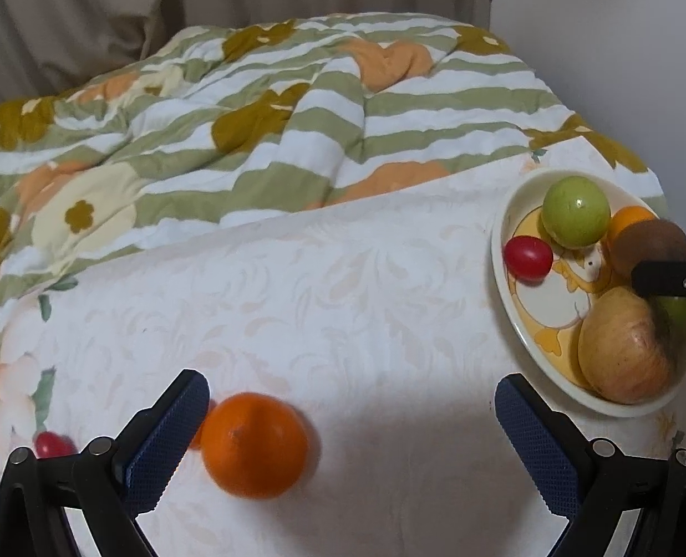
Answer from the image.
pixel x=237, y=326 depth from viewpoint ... 215 millimetres
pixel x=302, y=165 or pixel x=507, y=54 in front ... pixel x=302, y=165
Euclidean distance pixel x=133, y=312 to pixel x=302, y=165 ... 304 millimetres
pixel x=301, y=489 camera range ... 166 millimetres
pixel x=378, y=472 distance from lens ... 169 millimetres
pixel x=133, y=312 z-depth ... 224 millimetres
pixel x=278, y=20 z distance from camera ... 952 millimetres
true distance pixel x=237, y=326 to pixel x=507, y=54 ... 944 millimetres
